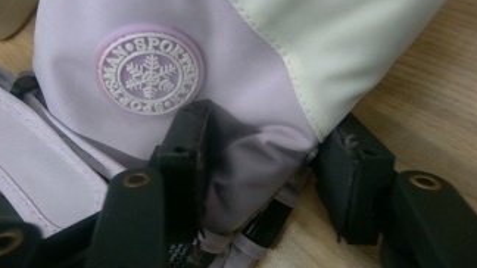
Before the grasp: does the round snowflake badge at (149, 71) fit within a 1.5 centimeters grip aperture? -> No
